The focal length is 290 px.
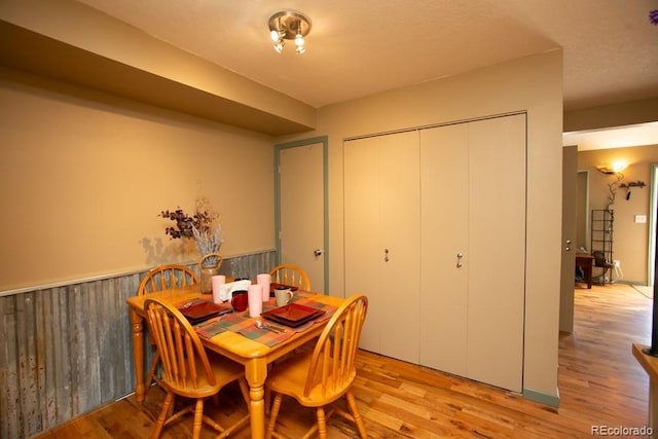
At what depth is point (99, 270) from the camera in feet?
6.68

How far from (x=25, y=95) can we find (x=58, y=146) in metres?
0.32

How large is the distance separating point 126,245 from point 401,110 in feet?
8.13

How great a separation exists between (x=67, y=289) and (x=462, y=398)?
2.79 meters

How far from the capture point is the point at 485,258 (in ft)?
7.29

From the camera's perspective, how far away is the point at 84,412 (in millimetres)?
1922

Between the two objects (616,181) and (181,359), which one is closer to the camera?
(181,359)

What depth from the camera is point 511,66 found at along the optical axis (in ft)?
6.84

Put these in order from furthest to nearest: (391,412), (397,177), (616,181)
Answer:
(616,181)
(397,177)
(391,412)

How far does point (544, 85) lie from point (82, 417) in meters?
3.80

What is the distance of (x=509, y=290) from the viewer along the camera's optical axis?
7.02 feet

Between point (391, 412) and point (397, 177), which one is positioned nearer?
point (391, 412)

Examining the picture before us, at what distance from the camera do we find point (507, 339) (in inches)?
84.8

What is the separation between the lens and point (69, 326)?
6.16ft

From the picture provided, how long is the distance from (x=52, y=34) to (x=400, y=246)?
8.50 feet

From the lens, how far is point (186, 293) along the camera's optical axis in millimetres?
2107

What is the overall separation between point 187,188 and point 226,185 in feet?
1.33

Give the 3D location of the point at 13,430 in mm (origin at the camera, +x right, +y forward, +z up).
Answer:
(-1825, 1674, -1221)

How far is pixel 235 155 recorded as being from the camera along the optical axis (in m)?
2.96

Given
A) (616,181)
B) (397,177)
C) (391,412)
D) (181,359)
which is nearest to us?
(181,359)

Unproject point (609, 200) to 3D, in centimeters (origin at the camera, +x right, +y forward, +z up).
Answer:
(526, 542, 35)

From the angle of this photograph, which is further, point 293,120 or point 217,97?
point 293,120

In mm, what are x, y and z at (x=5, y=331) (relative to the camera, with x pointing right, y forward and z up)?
(-1843, 1647, -639)
